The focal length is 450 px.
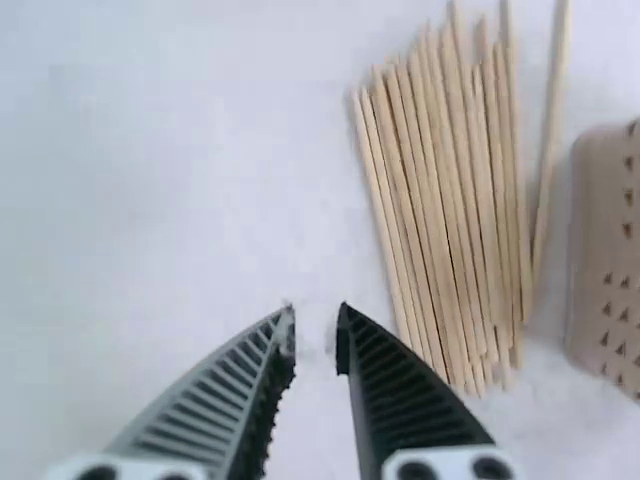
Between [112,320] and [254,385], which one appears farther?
[112,320]

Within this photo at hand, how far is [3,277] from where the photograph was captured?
0.30 m

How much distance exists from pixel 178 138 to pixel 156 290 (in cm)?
9.9

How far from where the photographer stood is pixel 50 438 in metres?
0.30

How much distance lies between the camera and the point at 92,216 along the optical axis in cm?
29.7

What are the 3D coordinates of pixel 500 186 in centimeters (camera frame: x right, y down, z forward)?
(10.6, -3.2, 26.8)

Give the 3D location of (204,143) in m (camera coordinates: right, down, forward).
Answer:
(-0.076, -0.063, 0.293)

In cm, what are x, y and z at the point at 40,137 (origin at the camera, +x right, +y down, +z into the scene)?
(-18.9, -7.0, 30.6)

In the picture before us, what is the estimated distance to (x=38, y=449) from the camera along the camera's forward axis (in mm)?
301

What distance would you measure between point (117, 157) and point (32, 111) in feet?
0.23

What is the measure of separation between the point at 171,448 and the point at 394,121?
23.9 cm

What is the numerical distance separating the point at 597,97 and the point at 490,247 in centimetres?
11.0

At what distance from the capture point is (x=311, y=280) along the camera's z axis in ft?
0.92

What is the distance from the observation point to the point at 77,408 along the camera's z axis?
0.30m

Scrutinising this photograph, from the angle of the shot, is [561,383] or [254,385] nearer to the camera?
[254,385]

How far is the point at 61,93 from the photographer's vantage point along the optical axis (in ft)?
1.00

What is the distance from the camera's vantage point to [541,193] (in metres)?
0.27

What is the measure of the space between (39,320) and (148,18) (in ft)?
0.69

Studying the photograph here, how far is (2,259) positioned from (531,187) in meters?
0.34

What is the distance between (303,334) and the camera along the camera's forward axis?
27.9cm

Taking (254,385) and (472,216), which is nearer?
(254,385)
